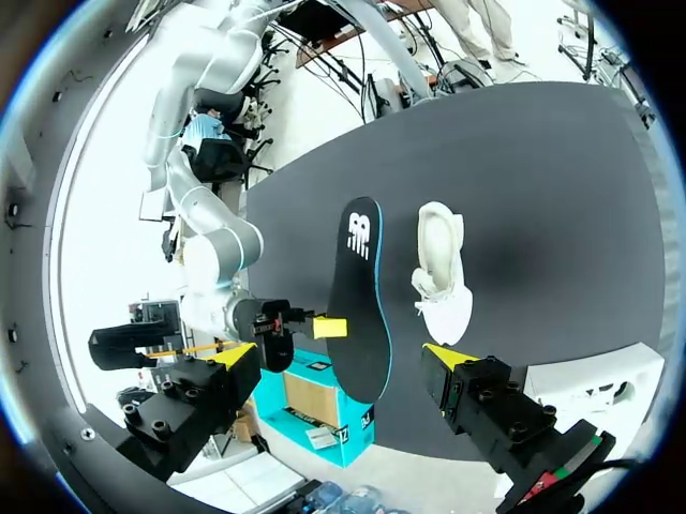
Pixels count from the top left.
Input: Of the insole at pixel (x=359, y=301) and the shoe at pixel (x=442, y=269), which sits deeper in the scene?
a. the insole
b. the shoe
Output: b
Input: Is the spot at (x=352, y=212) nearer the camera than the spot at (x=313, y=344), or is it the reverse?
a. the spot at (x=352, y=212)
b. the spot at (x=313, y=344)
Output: a
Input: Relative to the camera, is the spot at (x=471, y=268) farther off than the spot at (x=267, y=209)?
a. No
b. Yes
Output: a
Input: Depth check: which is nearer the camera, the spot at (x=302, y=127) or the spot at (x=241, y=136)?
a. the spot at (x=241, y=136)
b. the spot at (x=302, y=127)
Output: b
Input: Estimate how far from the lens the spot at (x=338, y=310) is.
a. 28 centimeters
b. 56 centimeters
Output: a
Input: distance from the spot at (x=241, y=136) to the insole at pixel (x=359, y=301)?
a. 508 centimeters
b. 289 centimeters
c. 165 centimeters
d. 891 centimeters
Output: b
